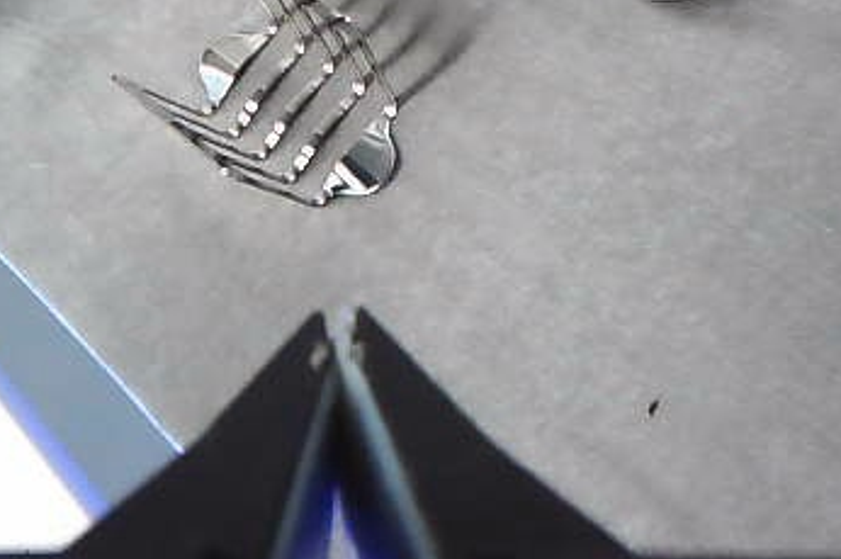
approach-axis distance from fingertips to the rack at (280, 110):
13.7 inches
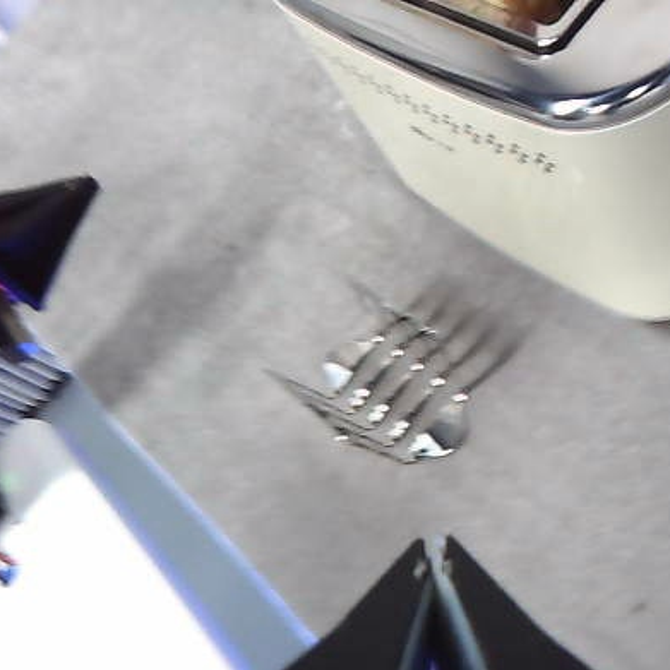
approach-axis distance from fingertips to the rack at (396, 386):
13.8 inches
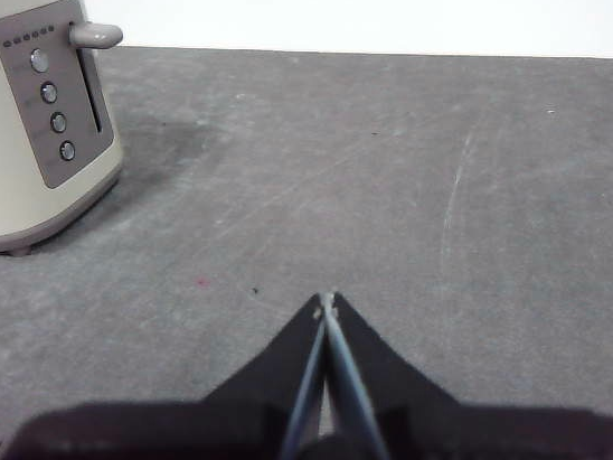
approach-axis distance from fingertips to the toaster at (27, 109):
8.3 inches
